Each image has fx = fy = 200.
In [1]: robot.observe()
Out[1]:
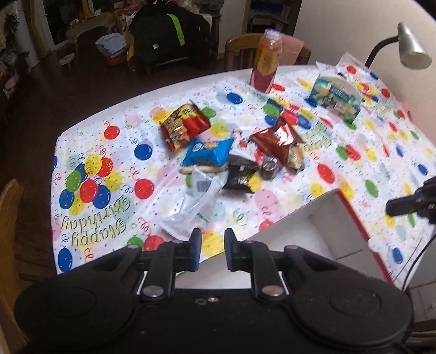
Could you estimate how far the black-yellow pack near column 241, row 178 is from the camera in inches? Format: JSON {"estimate_in": 13.7}
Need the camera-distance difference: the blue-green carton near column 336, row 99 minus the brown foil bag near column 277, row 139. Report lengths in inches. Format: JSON {"estimate_in": 3.6}
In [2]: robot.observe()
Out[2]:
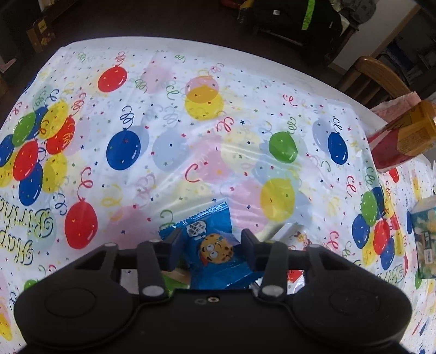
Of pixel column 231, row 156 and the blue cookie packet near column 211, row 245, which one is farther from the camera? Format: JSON {"estimate": "pixel column 231, row 156"}
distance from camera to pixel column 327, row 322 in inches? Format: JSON {"estimate_in": 1.6}
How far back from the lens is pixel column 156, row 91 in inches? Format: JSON {"estimate_in": 8.7}
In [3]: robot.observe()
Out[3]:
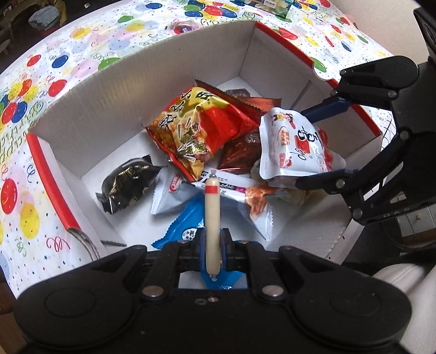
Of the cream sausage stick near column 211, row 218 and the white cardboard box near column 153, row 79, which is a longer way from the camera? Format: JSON {"estimate": "white cardboard box"}
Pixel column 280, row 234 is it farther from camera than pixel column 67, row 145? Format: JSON {"estimate": true}
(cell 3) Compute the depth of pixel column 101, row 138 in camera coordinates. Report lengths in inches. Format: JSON {"estimate_in": 7.4}
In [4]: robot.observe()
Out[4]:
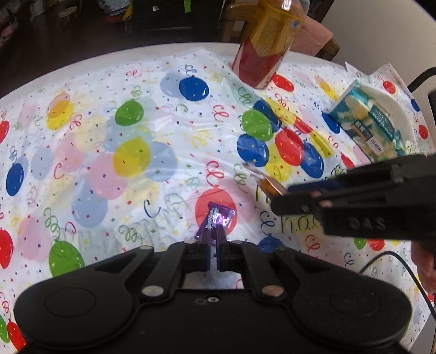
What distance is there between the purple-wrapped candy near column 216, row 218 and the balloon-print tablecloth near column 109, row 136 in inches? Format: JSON {"estimate_in": 6.1}
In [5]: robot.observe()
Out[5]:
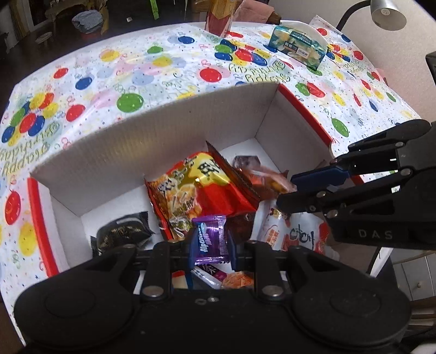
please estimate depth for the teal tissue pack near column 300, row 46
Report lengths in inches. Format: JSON {"estimate_in": 16.7}
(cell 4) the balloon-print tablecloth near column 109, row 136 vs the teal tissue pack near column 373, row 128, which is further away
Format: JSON {"estimate": "teal tissue pack"}
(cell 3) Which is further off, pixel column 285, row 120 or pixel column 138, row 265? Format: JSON {"estimate": "pixel column 285, row 120"}
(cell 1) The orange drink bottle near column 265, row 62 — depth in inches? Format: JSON {"estimate_in": 17.4}
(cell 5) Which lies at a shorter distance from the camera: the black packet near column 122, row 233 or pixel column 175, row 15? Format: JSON {"estimate": "black packet near column 122, row 233"}
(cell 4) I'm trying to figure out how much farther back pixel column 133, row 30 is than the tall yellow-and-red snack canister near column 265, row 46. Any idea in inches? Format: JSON {"estimate_in": 42.6}
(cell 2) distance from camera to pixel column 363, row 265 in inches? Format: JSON {"estimate_in": 8.1}
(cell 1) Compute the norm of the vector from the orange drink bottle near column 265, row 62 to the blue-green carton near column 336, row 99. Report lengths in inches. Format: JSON {"estimate_in": 9.2}
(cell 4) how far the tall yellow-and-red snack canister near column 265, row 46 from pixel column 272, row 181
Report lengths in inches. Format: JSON {"estimate_in": 7.3}
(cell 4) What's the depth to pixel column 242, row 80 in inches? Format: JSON {"estimate_in": 11.0}
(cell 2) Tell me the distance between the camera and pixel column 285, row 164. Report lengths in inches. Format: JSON {"estimate_in": 8.8}
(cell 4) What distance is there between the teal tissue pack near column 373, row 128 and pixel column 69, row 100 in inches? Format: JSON {"estimate_in": 18.6}
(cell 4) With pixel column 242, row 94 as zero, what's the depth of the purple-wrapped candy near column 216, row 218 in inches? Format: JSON {"estimate_in": -2.7}
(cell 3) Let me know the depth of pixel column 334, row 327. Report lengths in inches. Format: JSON {"estimate_in": 1.5}
